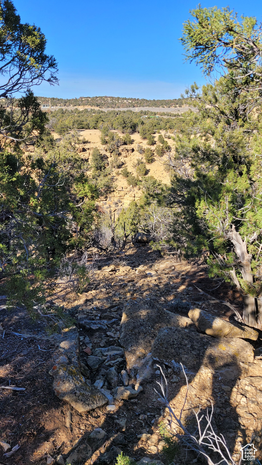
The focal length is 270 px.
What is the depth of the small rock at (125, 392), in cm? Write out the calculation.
Endpoints: (112, 395), (138, 392)
True size ≈ 31.7 cm
Apparent size = sqrt((138 - 112)^2 + (395 - 392)^2) = 26 px
Distance from the camera = focal length * true size / apparent size = 270 * 31.7 / 26 = 329.2 cm
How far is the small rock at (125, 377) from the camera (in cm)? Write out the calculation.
Endpoints: (123, 369), (126, 386)
True size ≈ 22.1 cm
Apparent size = sqrt((126 - 123)^2 + (386 - 369)^2) = 17 px
Distance from the camera = focal length * true size / apparent size = 270 * 22.1 / 17 = 351.0 cm
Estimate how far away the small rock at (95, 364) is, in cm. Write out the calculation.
Endpoints: (102, 358), (92, 371)
True size ≈ 23.2 cm
Apparent size = sqrt((102 - 92)^2 + (371 - 358)^2) = 16 px
Distance from the camera = focal length * true size / apparent size = 270 * 23.2 / 16 = 391.5 cm
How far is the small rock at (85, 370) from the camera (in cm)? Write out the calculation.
Endpoints: (80, 364), (89, 376)
True size ≈ 20.4 cm
Apparent size = sqrt((89 - 80)^2 + (376 - 364)^2) = 15 px
Distance from the camera = focal length * true size / apparent size = 270 * 20.4 / 15 = 367.2 cm
